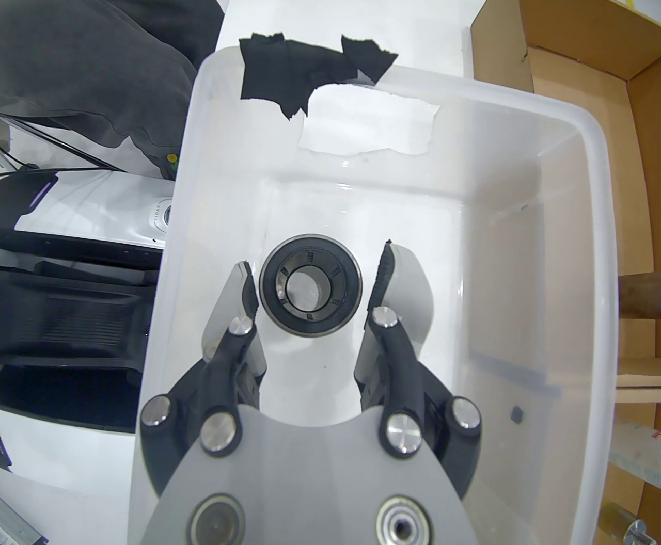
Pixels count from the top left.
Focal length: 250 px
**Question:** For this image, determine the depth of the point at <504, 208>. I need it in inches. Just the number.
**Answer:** 6.4

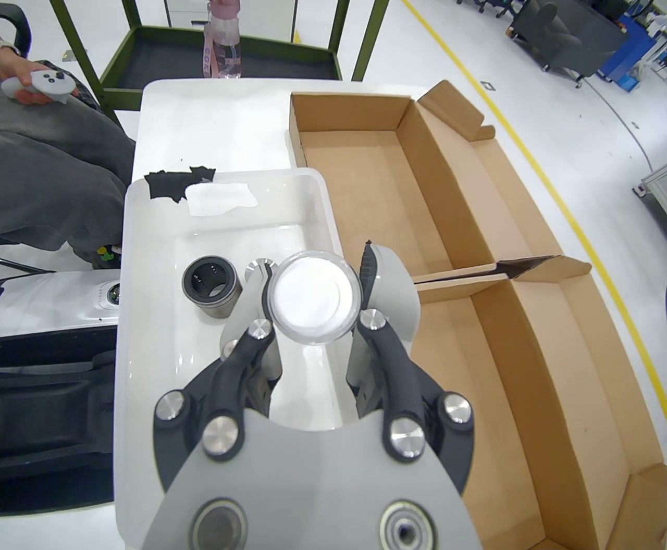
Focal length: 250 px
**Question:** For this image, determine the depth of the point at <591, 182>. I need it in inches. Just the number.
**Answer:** 65.7

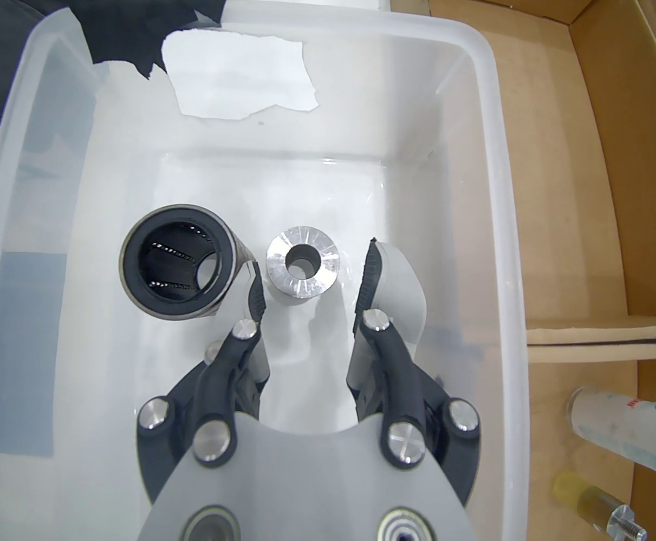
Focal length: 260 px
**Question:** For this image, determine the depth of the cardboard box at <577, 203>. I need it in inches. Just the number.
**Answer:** 8.3

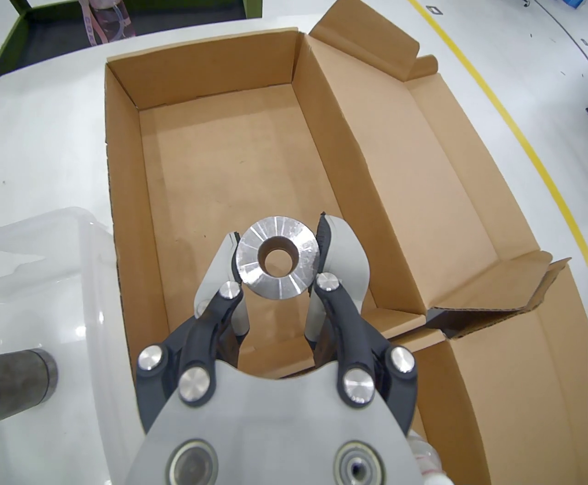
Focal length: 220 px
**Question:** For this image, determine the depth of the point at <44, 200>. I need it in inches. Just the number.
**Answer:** 9.1

